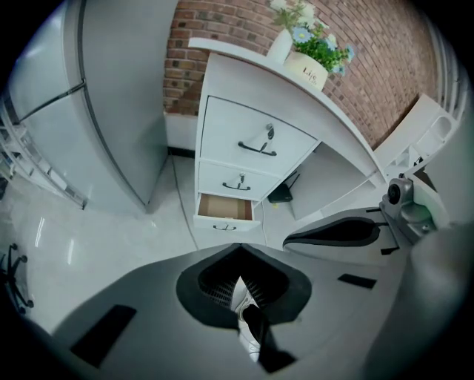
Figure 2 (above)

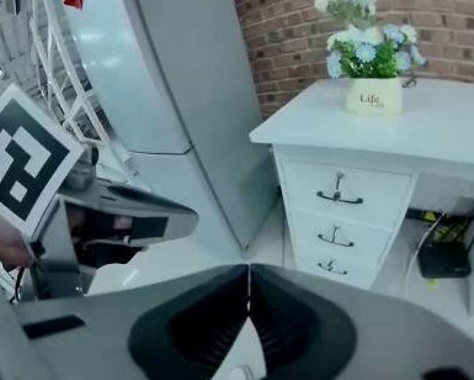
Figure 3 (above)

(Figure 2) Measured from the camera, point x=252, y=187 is 45.4 centimeters away.
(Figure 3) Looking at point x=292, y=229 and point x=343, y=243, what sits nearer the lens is point x=343, y=243.
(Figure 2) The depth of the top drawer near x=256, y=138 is 26.2 centimeters.
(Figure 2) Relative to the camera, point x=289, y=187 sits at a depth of 102.6 centimeters.
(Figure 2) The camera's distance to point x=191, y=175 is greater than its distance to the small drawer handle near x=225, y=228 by 27.8 centimeters.
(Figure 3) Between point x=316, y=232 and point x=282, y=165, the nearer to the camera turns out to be point x=282, y=165.
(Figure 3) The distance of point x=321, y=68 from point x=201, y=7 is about 54.9 centimeters.
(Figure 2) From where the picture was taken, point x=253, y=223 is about 49.6 centimeters away.
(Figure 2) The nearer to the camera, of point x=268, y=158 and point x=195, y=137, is point x=268, y=158.
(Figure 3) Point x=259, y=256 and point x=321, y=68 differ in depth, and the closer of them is point x=321, y=68.
